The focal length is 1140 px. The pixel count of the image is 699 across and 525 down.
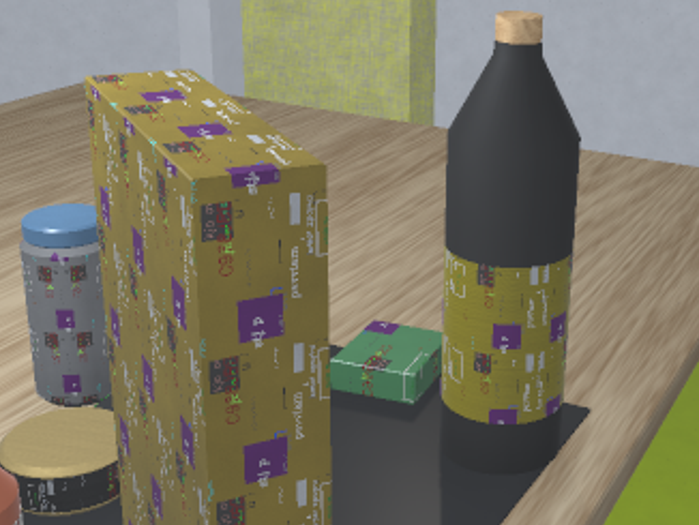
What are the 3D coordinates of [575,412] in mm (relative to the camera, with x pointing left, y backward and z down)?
(-173, -864, 116)

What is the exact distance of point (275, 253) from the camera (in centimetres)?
46.3

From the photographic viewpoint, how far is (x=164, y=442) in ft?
1.82

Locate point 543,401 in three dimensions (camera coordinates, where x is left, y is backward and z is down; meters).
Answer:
(-0.132, -0.773, 0.096)

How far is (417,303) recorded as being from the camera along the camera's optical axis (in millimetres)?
1068

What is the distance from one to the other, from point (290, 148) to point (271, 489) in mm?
146

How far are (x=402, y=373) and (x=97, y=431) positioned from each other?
0.22m

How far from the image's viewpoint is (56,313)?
866 millimetres

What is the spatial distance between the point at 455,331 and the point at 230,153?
332 mm

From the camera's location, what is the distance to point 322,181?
46.0 centimetres

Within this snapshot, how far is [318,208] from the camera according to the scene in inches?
18.24

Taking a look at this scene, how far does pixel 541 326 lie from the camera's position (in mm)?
749

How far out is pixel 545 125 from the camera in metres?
0.70

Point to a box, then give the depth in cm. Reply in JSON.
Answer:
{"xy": [221, 406], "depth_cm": 47.7}
